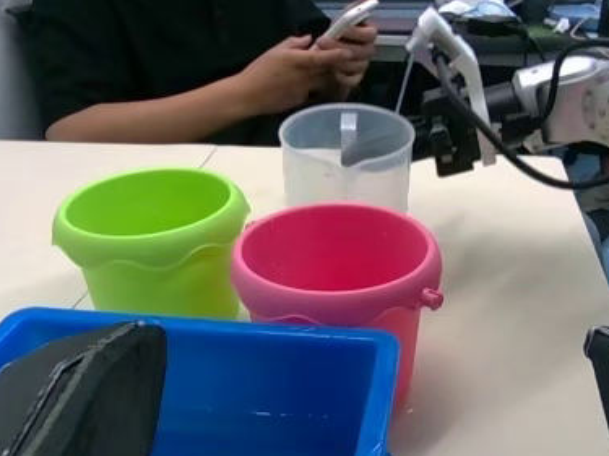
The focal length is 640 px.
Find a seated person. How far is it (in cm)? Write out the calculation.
Position in the image: (192, 25)
Edge pixels: (28, 30), (375, 35)
Size in the image = √((375 − 28)² + (35 − 30)²) = 347 px
Physical size ≈ 47.7 cm
Depth = focal length × physical size / size in the image = 640 × 47.7 / 347 = 88.0 cm
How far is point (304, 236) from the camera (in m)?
0.389
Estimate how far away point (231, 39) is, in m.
1.009
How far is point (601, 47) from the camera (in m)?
0.436
